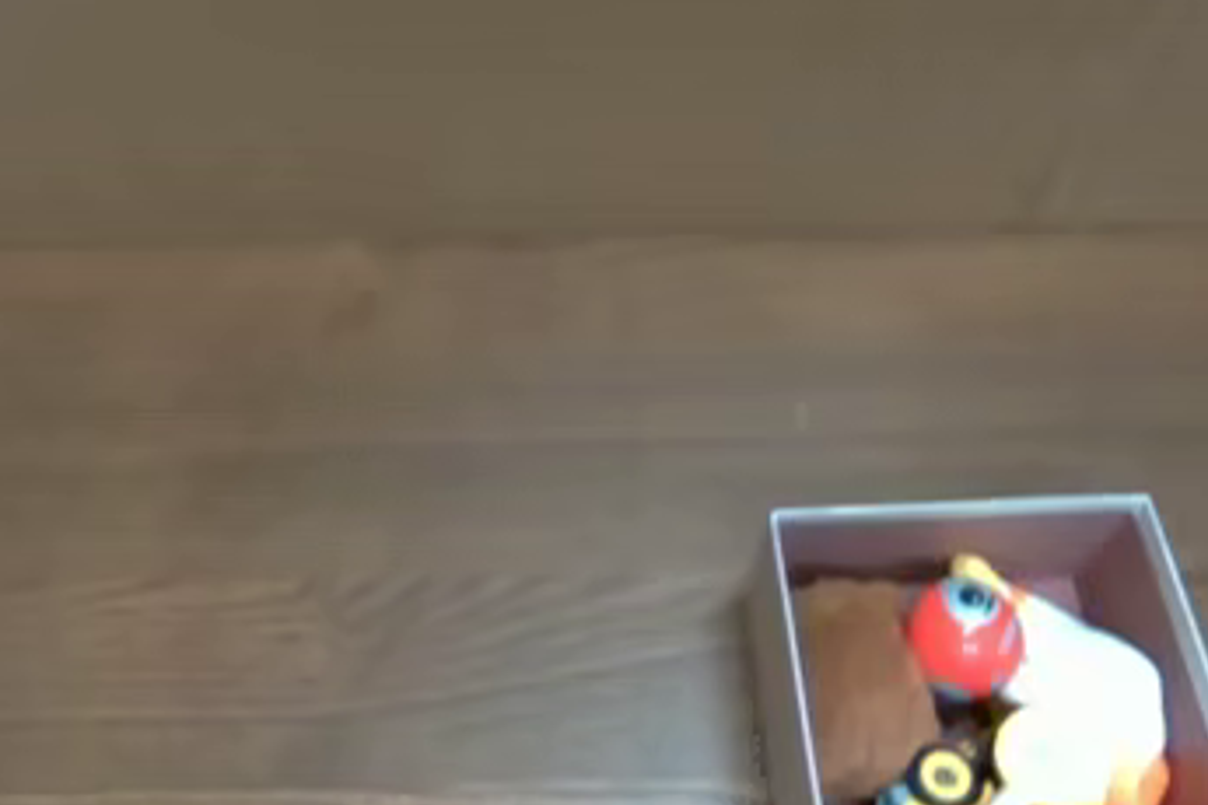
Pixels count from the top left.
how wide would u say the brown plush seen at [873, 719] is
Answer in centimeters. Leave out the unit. 5.2
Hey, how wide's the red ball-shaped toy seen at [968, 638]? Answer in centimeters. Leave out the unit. 5.6
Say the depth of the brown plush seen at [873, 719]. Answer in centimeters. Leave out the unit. 52.4
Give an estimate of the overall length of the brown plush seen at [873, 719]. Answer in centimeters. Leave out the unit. 9.7
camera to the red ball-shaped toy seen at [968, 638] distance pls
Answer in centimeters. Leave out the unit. 53.5
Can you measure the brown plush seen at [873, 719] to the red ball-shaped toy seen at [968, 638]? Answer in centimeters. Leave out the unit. 6.1
